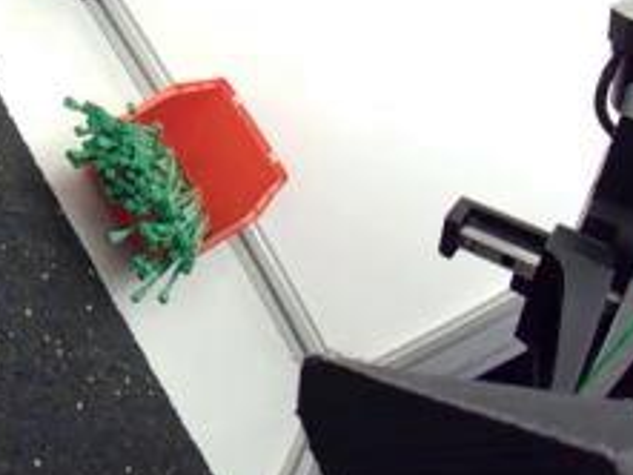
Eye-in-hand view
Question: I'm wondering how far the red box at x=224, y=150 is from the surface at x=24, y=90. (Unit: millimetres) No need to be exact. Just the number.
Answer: 248

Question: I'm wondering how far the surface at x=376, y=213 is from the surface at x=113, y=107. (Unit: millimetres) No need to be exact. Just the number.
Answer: 368

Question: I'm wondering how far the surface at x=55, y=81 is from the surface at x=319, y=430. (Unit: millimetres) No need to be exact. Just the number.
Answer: 620

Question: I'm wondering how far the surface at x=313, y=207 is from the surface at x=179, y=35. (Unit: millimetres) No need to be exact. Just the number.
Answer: 301

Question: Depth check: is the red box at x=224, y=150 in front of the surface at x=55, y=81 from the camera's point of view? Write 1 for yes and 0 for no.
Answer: 0

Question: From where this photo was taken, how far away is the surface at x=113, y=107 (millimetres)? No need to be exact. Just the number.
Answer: 736

